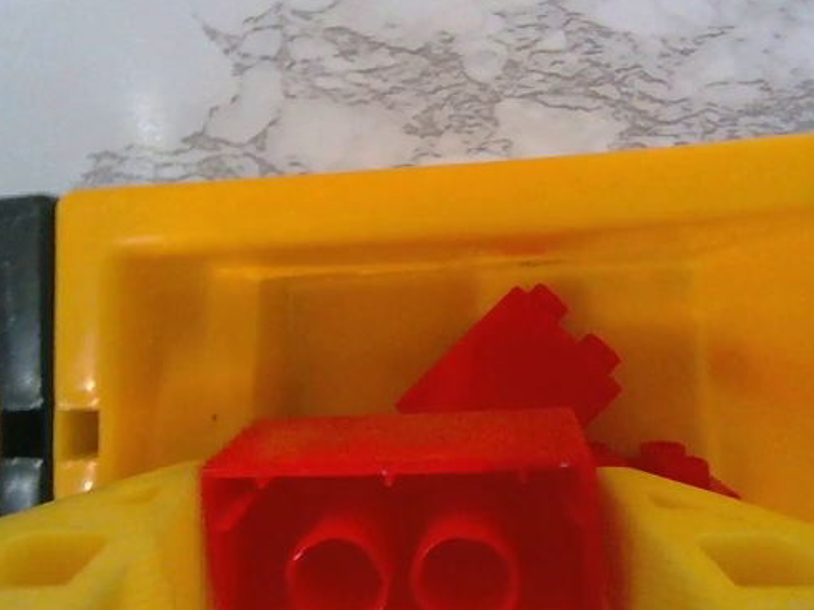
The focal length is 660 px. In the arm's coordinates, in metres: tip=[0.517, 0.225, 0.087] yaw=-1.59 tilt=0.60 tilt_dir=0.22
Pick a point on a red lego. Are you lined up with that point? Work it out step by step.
Red lego: pixel (402, 524)
Going straight down, the gripper lands at: (405, 498)
Offset right in the image ≈ 0.002 m
Offset up in the image ≈ 0.000 m
Image right, in the arm's axes = (cos(yaw), sin(yaw)) = (cos(-1.59), sin(-1.59)) = (-0.019, -1.000)
Image up, in the arm's axes = (-sin(yaw), cos(yaw)) = (1.000, -0.019)
Move = offset right × image right + offset up × image up = 0.002 × (-0.019, -1.000) + 0.000 × (1.000, -0.019) = (0.000, -0.002) m
Target = tip + move = (0.517, 0.225) + (0.000, -0.002) = (0.517, 0.223) m
Length of the move = √(0.000² + (-0.002)²) = 0.002 m
Lined up (within 0.02 m)? 0.002 < 0.02, so yes
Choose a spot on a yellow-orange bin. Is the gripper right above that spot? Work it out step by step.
Yellow-orange bin: pixel (451, 200)
Going straight down, the gripper lands at: (405, 498)
Offset right in the image ≈ 0.008 m
Offset up in the image ≈ 0.041 m
Image right, in the arm's axes = (cos(yaw), sin(yaw)) = (cos(-1.59), sin(-1.59)) = (-0.019, -1.000)
Image up, in the arm's axes = (-sin(yaw), cos(yaw)) = (1.000, -0.019)
Move = offset right × image right + offset up × image up = 0.008 × (-0.019, -1.000) + 0.041 × (1.000, -0.019) = (0.041, -0.009) m
Target = tip + move = (0.517, 0.225) + (0.041, -0.009) = (0.558, 0.216) m
Length of the move = √(0.041² + (-0.009)²) = 0.042 m
Lined up (within 0.02 m)? 0.042 ≥ 0.02, so no
